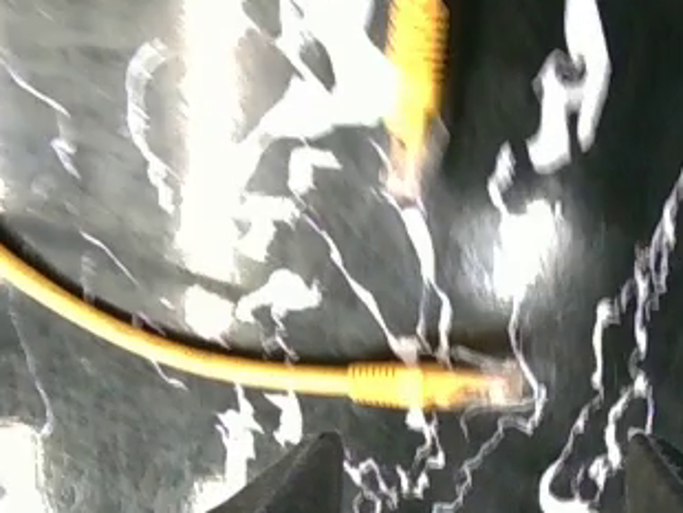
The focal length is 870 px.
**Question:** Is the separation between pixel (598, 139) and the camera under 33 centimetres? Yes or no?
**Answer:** yes

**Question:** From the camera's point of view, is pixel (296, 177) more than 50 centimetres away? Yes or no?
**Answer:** no

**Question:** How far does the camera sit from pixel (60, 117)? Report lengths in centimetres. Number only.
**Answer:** 22.7

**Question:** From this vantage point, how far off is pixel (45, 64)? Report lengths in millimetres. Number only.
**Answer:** 222

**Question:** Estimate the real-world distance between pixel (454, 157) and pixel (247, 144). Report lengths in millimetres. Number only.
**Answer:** 50

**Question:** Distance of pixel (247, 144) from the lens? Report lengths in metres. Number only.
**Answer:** 0.213

